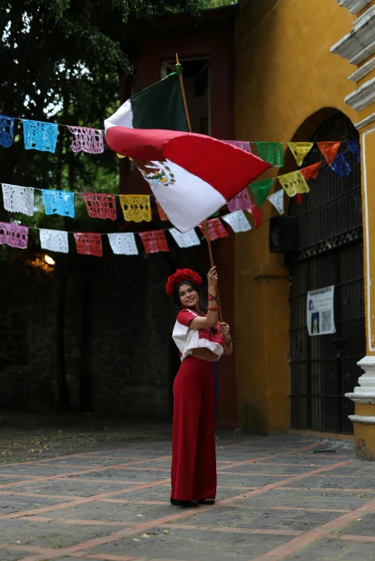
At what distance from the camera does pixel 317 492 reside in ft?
19.0

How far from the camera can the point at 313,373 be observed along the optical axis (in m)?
10.7

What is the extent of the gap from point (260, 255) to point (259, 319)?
3.19 ft

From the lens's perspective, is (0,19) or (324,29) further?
(0,19)

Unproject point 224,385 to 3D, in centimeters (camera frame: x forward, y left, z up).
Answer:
(1304, -63, -176)

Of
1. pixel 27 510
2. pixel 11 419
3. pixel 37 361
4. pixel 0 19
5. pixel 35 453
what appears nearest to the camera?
pixel 27 510

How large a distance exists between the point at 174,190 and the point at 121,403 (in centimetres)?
1183

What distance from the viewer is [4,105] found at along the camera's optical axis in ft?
42.2

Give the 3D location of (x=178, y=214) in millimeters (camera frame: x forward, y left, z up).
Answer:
(5815, 68, 489)

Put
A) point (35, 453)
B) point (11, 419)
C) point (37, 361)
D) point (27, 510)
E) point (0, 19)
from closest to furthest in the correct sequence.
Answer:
point (27, 510) < point (35, 453) < point (0, 19) < point (11, 419) < point (37, 361)

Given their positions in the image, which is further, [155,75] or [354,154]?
[155,75]

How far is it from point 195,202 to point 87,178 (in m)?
10.3

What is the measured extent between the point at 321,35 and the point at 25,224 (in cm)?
853

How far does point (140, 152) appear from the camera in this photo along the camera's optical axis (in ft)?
18.9

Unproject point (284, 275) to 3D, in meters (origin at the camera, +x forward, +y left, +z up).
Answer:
(11.64, -1.45, 0.07)

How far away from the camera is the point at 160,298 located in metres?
16.2

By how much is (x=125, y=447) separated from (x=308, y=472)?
3.48m

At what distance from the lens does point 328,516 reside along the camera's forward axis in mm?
4757

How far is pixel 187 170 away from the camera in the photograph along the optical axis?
18.9 ft

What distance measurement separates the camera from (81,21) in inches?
472

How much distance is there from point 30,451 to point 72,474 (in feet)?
8.04

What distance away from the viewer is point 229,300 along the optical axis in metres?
13.0

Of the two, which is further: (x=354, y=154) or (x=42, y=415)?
(x=42, y=415)
